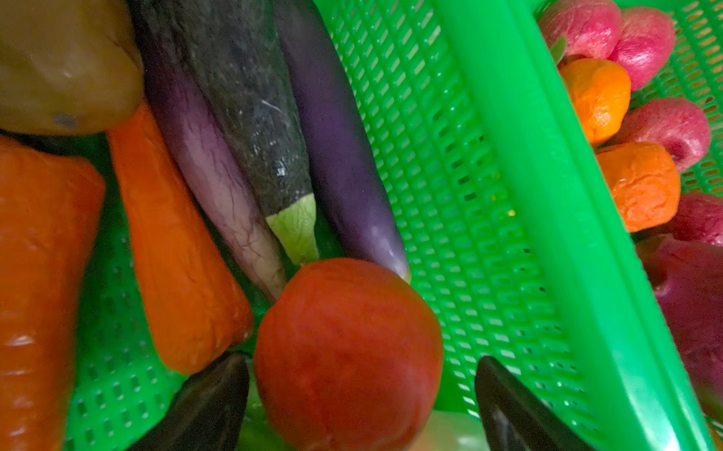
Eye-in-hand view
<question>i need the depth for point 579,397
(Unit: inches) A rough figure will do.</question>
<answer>About 4 in from the camera.</answer>
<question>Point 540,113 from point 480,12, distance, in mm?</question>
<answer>roughly 39 mm</answer>
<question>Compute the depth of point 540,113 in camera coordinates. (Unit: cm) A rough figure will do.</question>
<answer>9 cm or so.</answer>
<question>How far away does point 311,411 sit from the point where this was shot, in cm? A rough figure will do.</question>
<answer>Roughly 8 cm.</answer>
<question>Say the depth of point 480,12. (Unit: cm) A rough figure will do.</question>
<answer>Depth: 9 cm.</answer>
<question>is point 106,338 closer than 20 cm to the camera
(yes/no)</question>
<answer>Yes.</answer>
